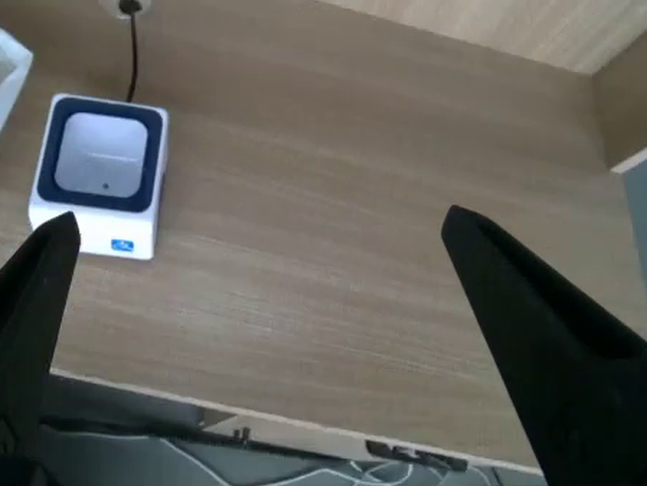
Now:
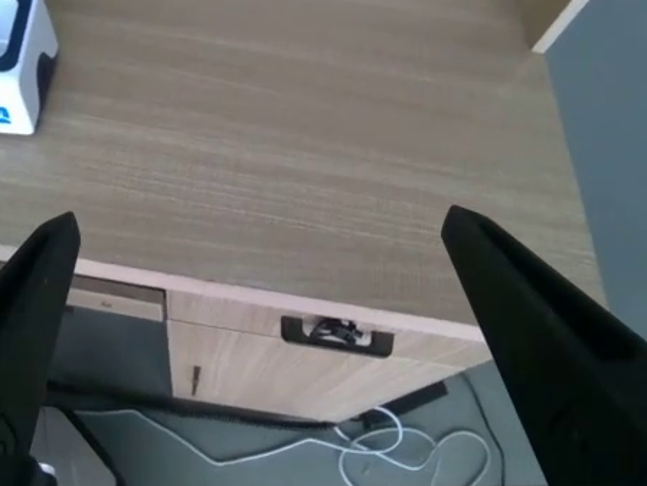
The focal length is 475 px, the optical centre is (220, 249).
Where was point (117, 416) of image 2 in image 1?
[140, 441]
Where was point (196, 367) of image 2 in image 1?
[246, 428]
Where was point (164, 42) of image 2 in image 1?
[270, 152]
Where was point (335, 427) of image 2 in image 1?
[350, 461]
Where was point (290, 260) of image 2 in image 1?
[399, 402]
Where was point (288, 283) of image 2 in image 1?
[398, 427]
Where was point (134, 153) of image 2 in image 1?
[250, 283]
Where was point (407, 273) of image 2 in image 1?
[504, 417]
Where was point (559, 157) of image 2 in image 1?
[637, 288]
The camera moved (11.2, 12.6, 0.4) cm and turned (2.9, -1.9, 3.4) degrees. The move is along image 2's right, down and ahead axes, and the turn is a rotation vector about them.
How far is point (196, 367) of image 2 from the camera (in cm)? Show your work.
In image 1: (246, 428)
Lens distortion: small
With the camera's turn undone = (246, 428) rotated by (-2.9, 1.9, -3.4) degrees = (274, 454)
Shift in y = 454 - 367 = 87 px
Pixels from centre = 454 - 249 = 205 px
Depth = (focal length * move down - pixels from centre * move ahead) / shift = (475 * 12.6 - 205 * 0.4) / 87 = (5985 - 82) / 87 = 5903 / 87 = 67.9 cm
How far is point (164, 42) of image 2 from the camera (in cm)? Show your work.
In image 1: (270, 152)
Lens distortion: small
With the camera's turn undone = (270, 152) rotated by (-2.9, 1.9, -3.4) degrees = (280, 173)
Shift in y = 173 - 42 = 131 px
Pixels from centre = 173 - 249 = -76 px
Depth = (focal length * move down - pixels from centre * move ahead) / shift = (475 * 12.6 - (-76) * 0.4) / 131 = (5985 - (-30.4)) / 131 = 6015.4 / 131 = 45.9 cm
